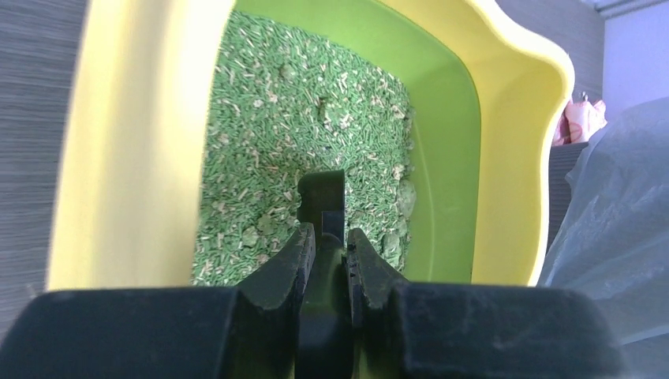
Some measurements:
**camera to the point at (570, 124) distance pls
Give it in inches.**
The camera is 20.7in from the point at (570, 124).

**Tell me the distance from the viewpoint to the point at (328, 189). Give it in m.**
The depth is 0.184m.

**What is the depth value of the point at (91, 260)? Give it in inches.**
Somewhere near 4.9in.

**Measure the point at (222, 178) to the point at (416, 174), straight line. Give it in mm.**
Estimated: 183mm.

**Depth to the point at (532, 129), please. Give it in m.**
I'd estimate 0.230m.

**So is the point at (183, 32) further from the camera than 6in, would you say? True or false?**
False

